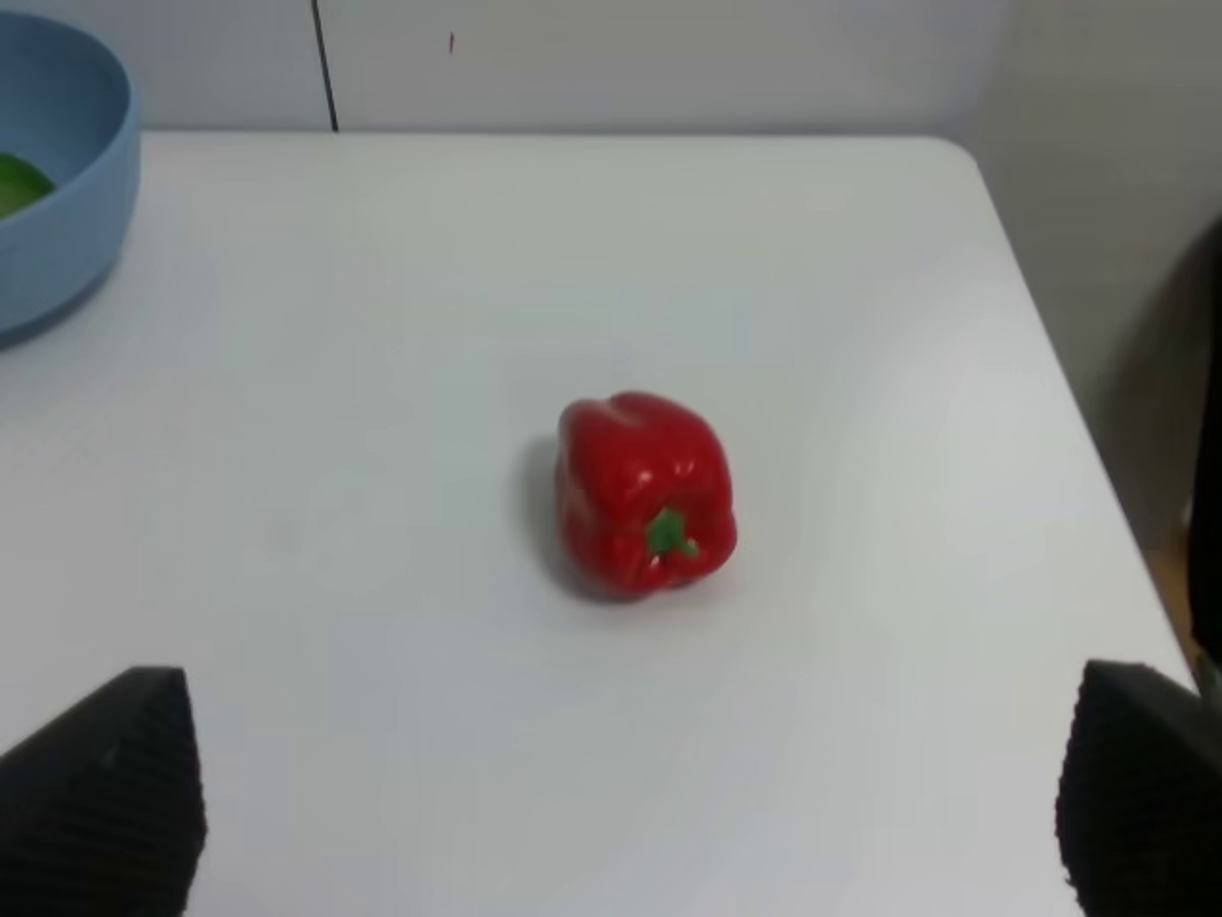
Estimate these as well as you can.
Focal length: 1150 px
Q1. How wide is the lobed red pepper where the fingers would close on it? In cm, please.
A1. About 7.1 cm.

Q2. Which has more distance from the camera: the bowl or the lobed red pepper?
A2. The bowl.

